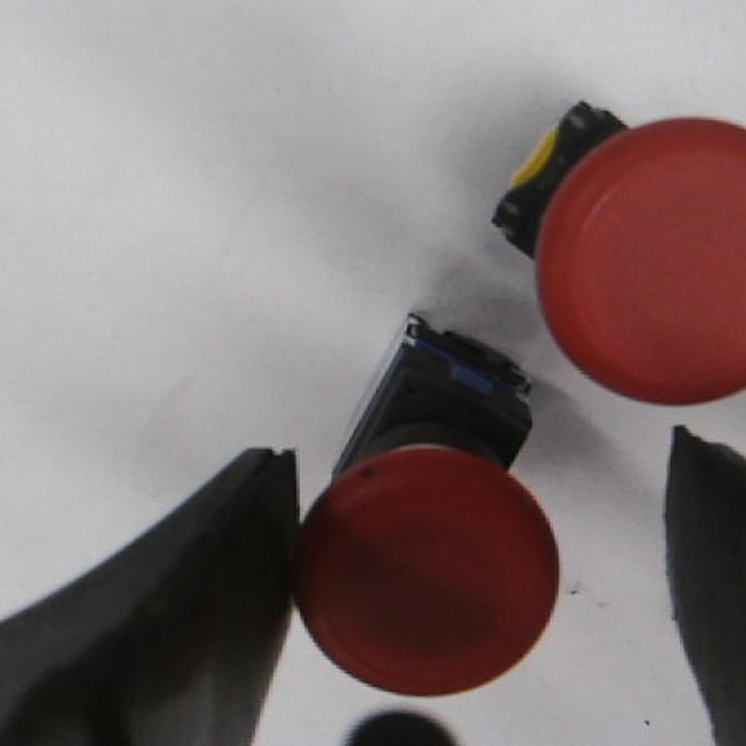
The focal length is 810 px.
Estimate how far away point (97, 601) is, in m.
0.076
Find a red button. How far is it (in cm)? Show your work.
Pixel: (682, 239)
Edges: (682, 119), (682, 402)
Size in pixels = 402 - 119 = 283 px
Physical size ~ 3.7 cm
Depth = focal length * physical size / size in pixels = 810 * 3.7 / 283 = 10.6 cm
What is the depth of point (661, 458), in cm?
19.4
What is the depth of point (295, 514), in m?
0.123
